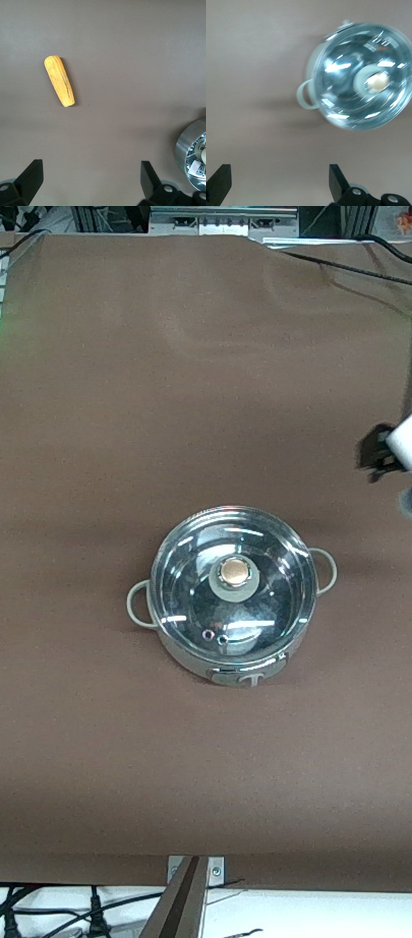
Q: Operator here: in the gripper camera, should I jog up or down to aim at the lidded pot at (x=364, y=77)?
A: up
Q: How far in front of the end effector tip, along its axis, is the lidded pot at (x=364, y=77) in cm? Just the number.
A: 17.2
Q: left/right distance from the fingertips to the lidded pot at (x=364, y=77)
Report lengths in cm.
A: right by 15.6
